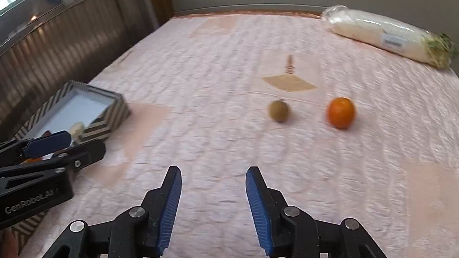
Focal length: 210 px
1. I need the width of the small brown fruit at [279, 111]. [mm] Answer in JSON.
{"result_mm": 24}
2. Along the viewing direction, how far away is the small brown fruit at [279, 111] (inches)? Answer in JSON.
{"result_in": 8.3}
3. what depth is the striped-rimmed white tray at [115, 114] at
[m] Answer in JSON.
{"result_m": 0.263}
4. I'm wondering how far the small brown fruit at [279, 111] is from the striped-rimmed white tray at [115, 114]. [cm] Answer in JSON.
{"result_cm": 21.1}
